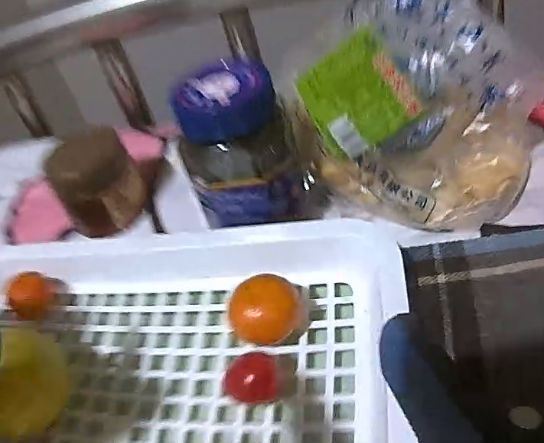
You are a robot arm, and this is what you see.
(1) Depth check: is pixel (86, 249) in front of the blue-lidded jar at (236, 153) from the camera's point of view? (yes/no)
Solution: No
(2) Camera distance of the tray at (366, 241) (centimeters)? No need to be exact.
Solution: 27 cm
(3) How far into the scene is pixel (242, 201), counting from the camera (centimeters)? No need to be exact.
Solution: 29 cm
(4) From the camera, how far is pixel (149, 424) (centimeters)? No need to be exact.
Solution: 24 cm
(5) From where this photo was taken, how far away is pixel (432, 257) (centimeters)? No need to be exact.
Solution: 30 cm
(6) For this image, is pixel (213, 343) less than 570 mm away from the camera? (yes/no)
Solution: Yes
